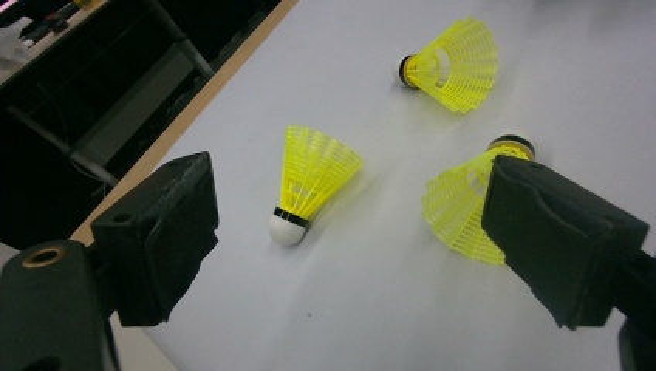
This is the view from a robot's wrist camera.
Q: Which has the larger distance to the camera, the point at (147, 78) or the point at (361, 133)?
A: the point at (147, 78)
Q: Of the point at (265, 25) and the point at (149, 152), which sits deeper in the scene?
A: the point at (265, 25)
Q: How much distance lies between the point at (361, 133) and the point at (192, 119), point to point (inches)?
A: 11.8 inches
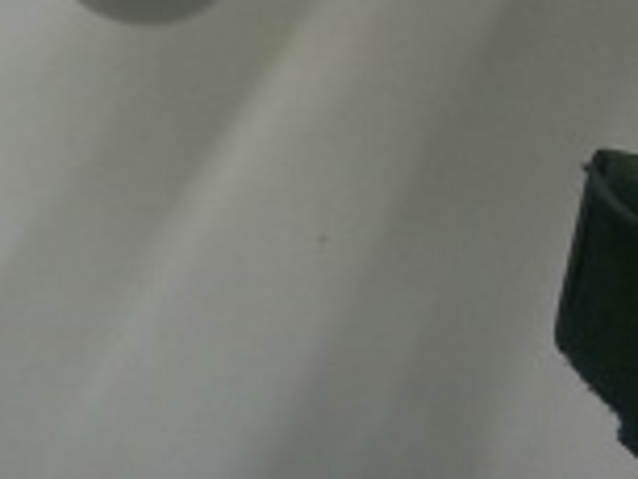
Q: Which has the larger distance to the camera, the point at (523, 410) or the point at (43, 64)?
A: the point at (43, 64)
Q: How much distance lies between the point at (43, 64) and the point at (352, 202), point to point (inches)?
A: 3.3 inches
